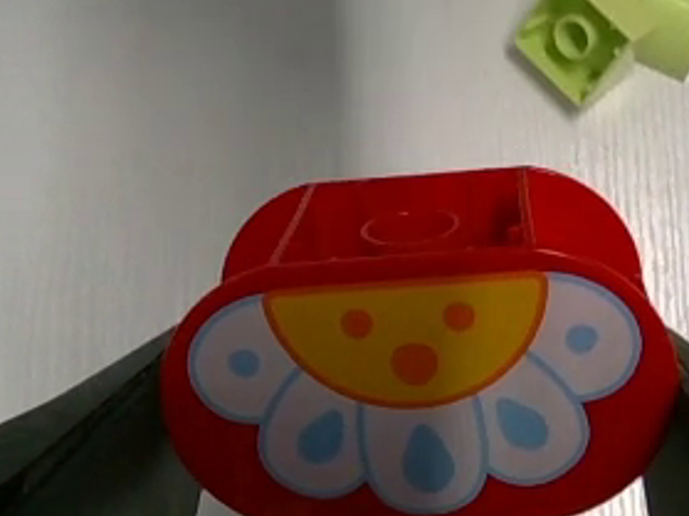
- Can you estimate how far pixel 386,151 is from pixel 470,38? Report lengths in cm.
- I'd say 4.7 centimeters.
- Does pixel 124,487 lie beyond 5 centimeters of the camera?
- yes
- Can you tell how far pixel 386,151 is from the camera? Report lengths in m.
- Somewhere near 0.308 meters.
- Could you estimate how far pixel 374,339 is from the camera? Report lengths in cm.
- The depth is 11.4 centimeters.
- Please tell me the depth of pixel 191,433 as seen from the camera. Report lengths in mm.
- Maybe 121 millimeters.
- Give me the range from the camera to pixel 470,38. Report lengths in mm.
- Somewhere near 312 millimeters.
